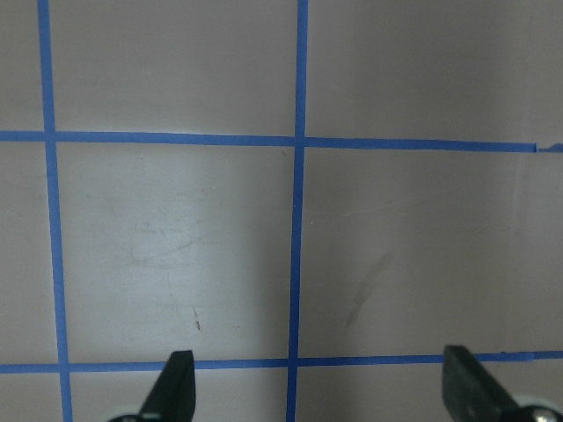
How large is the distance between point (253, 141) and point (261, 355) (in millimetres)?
232

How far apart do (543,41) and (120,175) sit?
455mm

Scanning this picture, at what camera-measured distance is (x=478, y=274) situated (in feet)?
1.492

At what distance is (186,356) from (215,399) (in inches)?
13.84

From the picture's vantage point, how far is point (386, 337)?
0.456 meters

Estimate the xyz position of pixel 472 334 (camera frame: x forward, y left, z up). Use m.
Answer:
(0.465, -0.215, -0.142)

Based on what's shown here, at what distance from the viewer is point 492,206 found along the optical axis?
0.444 meters

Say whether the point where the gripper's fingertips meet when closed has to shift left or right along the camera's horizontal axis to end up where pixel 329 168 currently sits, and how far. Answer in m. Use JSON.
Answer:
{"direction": "right", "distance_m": 0.034}

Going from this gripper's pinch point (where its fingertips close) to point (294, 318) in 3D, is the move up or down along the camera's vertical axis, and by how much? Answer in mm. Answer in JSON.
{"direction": "down", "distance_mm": 60}

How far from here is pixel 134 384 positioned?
439 mm

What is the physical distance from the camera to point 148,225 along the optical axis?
414mm

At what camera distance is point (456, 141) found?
1.407 ft

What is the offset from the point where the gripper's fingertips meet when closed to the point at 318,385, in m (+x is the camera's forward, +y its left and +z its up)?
(0.298, -0.026, -0.139)

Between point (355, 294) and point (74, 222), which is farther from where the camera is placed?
point (355, 294)

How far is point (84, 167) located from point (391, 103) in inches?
12.37

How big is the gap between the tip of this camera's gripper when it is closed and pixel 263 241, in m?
0.270

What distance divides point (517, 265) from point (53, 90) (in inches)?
20.43

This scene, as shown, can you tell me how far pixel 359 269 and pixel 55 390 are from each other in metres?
0.350

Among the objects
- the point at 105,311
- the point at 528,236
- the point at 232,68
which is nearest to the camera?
the point at 232,68

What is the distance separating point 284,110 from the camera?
0.409m

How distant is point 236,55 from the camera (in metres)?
0.396

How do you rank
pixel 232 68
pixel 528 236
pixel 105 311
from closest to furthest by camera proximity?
pixel 232 68 → pixel 105 311 → pixel 528 236

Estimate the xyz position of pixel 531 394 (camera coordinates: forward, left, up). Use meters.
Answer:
(0.484, -0.295, -0.221)

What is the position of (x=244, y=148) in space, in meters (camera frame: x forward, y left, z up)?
(0.411, 0.042, 0.063)

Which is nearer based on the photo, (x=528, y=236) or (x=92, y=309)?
(x=92, y=309)

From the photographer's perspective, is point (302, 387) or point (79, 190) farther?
point (302, 387)

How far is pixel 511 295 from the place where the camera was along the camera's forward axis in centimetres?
46.2
